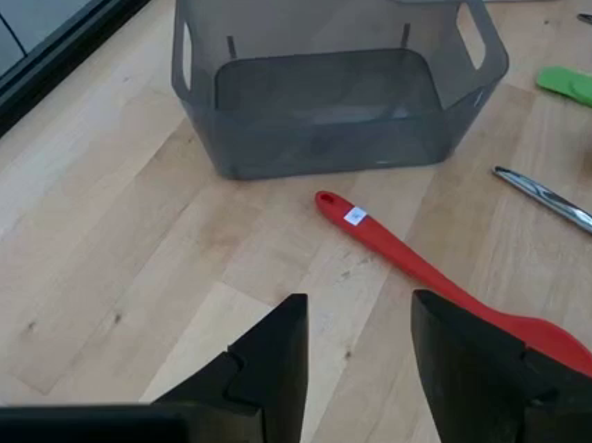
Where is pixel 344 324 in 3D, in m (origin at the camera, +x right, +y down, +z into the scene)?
(0.029, 0.061, 0.263)

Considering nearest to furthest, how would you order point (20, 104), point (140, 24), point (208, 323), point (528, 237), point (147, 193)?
point (208, 323), point (528, 237), point (147, 193), point (20, 104), point (140, 24)

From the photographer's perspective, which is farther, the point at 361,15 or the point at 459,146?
the point at 361,15

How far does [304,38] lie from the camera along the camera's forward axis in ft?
1.19

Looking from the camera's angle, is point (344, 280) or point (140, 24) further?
point (140, 24)

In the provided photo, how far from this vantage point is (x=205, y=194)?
31.2 centimetres

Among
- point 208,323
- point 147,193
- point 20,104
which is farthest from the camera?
point 20,104

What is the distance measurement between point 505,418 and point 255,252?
9.21 inches

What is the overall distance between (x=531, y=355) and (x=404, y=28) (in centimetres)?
34.5

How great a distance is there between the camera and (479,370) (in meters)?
0.07

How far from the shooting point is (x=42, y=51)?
1.188 feet

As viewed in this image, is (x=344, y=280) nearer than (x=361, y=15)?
Yes

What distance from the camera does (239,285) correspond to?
278 millimetres

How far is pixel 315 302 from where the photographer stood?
0.27m

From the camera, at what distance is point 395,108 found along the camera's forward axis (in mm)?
345

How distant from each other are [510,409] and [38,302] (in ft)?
0.94

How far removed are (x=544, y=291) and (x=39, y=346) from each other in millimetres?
303

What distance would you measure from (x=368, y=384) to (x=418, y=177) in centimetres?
14.6

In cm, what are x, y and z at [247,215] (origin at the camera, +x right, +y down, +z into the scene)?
(-3.2, -0.4, 30.3)

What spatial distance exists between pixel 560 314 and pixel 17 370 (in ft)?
1.04

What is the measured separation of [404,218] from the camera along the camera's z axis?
29.7cm

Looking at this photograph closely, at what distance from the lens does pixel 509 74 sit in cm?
36.1

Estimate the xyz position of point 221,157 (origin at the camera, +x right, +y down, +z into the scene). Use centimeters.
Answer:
(-4.8, -4.2, 29.3)
